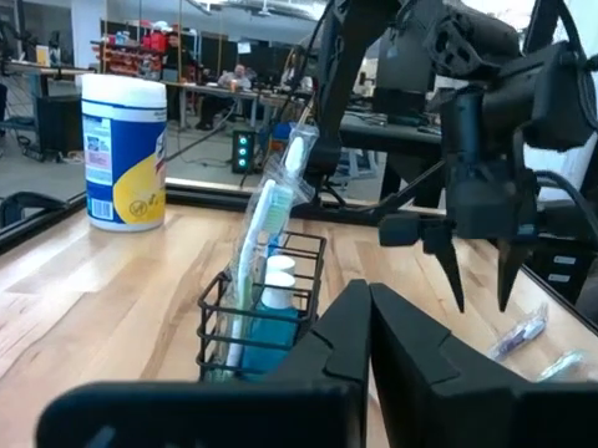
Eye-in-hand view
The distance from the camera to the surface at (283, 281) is 12.3 in.
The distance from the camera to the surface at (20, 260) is 20.0 in.
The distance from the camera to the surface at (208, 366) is 11.5 in.
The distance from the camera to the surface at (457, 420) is 1.9 in.
